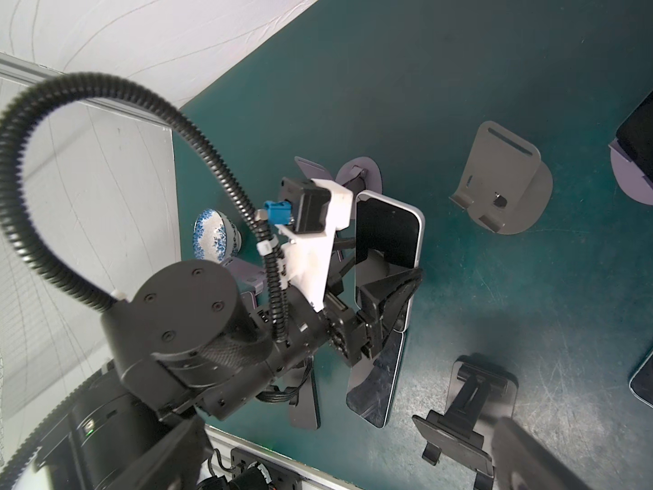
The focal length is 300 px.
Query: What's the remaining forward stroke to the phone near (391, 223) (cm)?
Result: 21 centimetres
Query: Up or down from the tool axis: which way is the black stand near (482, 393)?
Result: Down
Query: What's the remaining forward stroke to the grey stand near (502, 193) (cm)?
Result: 23 centimetres
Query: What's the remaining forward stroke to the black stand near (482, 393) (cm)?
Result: 17 centimetres
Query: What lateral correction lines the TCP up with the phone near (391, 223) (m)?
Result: Right: 0.04 metres
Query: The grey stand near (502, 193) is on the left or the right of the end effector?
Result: Right
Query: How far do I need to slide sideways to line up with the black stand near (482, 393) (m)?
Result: Right: 0.14 metres
